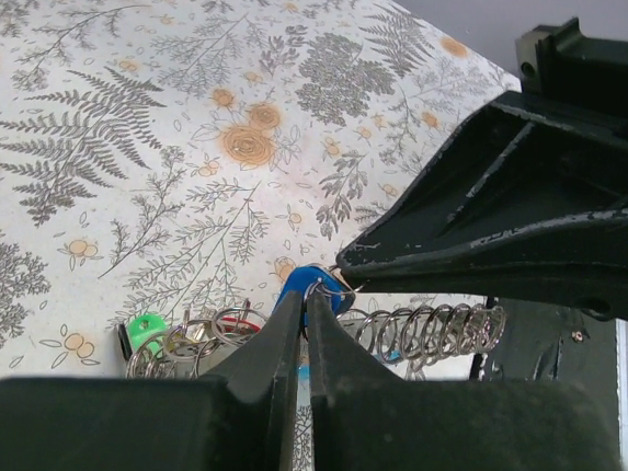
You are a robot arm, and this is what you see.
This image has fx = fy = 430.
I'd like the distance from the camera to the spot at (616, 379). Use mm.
~338 mm
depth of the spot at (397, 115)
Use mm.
~441 mm
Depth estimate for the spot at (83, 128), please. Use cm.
~30.7 cm
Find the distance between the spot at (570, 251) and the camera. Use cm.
~11.5 cm
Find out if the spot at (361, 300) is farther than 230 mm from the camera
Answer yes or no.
yes
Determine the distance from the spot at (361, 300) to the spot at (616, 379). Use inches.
~8.8 in
